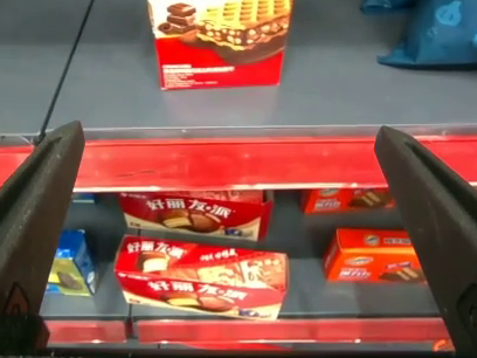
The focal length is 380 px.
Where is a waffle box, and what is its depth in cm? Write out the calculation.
Pixel: (221, 9)
Edge pixels: (149, 13), (291, 13)
Span in the image = 291 - 149 = 142 px
True span: about 9.6 cm
Distance from the camera = focal length * true span / span in the image = 380 * 9.6 / 142 = 25.7 cm
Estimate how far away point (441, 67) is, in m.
0.315
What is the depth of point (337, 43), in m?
0.342
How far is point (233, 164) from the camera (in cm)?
27.6
